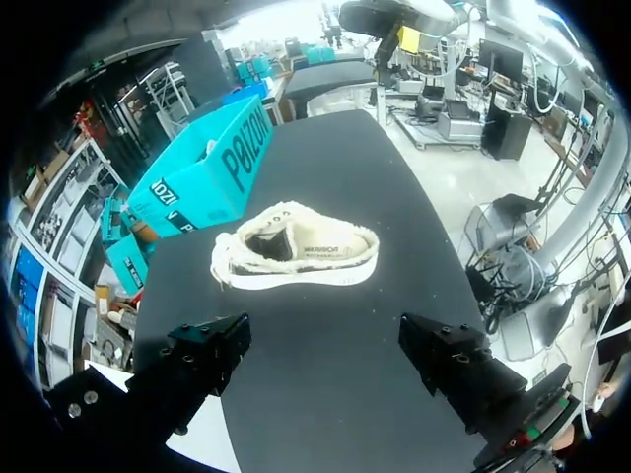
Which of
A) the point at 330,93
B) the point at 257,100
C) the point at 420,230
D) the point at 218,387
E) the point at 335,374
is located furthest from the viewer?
the point at 330,93

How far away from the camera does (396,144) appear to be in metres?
1.66

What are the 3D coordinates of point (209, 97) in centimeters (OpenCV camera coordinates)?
(-96.7, -122.1, 118.2)

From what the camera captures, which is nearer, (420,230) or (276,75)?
(420,230)

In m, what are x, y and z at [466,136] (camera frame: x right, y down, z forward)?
(1.298, -1.011, 1.415)

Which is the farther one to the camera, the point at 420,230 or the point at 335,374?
the point at 420,230

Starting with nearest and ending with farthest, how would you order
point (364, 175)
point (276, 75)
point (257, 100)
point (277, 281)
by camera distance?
1. point (277, 281)
2. point (364, 175)
3. point (257, 100)
4. point (276, 75)

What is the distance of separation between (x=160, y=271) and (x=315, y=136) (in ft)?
1.82

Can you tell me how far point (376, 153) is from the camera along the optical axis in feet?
1.49

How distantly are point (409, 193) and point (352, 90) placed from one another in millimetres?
1049

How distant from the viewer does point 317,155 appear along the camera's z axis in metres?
0.49

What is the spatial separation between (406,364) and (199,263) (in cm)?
40.5

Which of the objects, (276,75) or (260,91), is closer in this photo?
(260,91)

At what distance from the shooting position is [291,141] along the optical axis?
0.56 meters

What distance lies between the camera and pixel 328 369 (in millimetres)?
234

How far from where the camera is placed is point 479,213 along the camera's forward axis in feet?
2.67

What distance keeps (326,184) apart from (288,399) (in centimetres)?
38.9

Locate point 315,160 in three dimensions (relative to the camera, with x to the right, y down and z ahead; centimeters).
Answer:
(-2.6, -20.6, 47.5)

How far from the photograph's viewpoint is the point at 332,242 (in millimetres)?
302

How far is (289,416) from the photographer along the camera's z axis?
202 millimetres

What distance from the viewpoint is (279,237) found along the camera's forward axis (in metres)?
0.29

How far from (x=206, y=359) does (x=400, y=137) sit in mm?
2121

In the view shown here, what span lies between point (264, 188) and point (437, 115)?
86.74 inches
